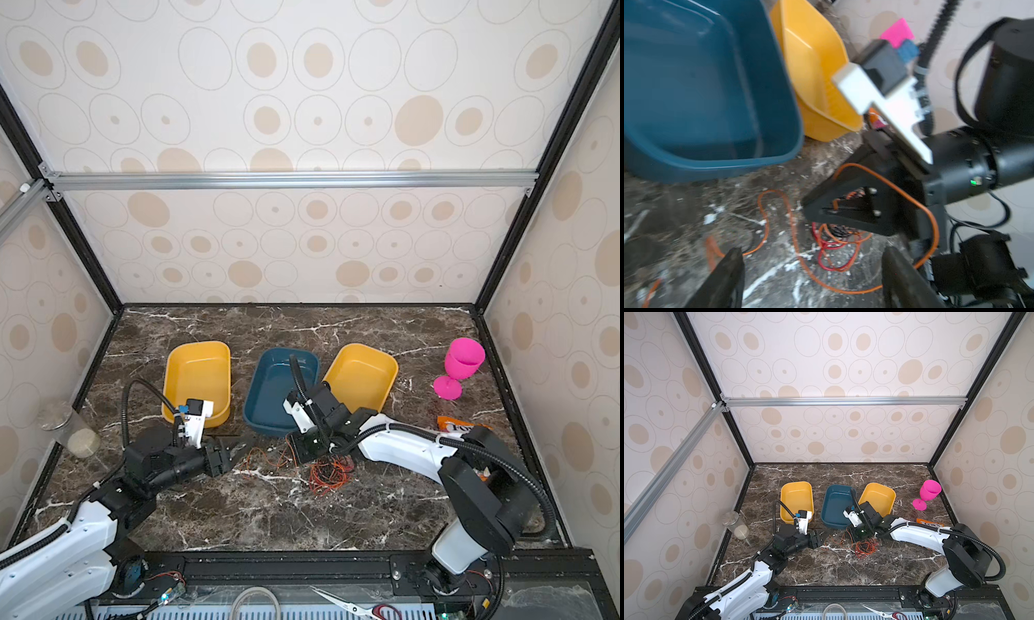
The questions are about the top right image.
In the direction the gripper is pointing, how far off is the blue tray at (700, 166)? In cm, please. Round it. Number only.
6
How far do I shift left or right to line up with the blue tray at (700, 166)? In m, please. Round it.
left by 0.07
